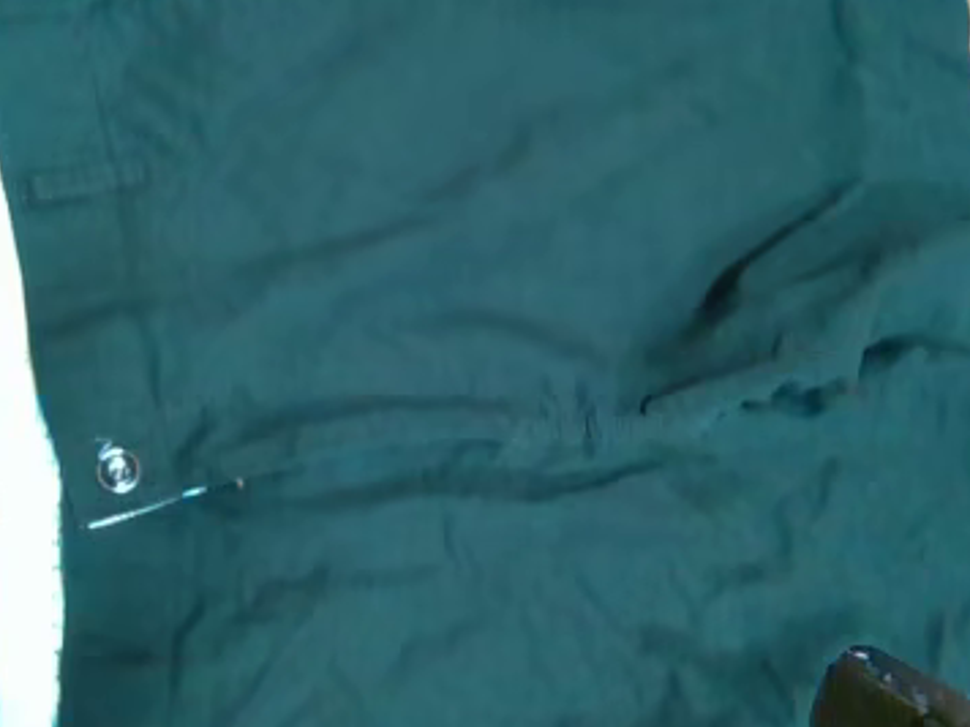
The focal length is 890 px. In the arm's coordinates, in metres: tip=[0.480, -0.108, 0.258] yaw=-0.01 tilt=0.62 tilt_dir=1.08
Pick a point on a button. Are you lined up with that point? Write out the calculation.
Button: pixel (118, 466)
Spot straight below the gripper: (189, 504)
Gap right in the image ≈ -0.027 m
Gap up in the image ≈ 0.014 m
Image right, in the arm's axes = (cos(yaw), sin(yaw)) = (cos(-0.01), sin(-0.01)) = (1.000, -0.010)
Image up, in the arm's axes = (-sin(yaw), cos(yaw)) = (0.010, 1.000)
Move = gap right × image right + gap up × image up = -0.027 × (1.000, -0.010) + 0.014 × (0.010, 1.000) = (-0.027, 0.014) m
Target = tip + move = (0.480, -0.108) + (-0.027, 0.014) = (0.453, -0.094) m
Distance to move = √((-0.027)² + 0.014²) = 0.030 m
Lined up (within 0.02 m)? 0.030 ≥ 0.02, so no
